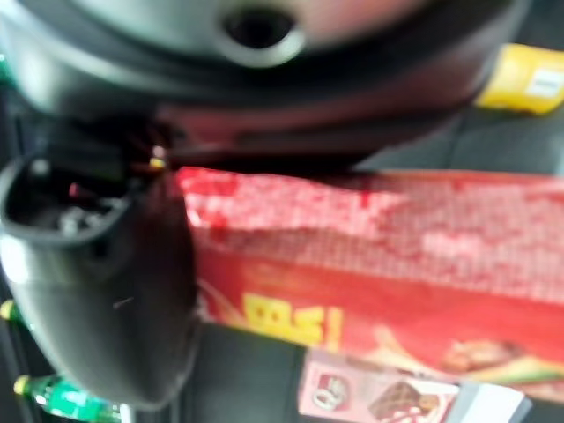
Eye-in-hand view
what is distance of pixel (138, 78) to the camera It's about 1.7in away.
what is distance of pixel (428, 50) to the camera It's about 1.7in away.
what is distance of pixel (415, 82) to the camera It's about 1.8in away.
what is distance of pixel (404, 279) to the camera It's about 2.7in away.
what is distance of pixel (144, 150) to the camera It's about 2.3in away.
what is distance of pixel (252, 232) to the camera It's about 3.2in away.
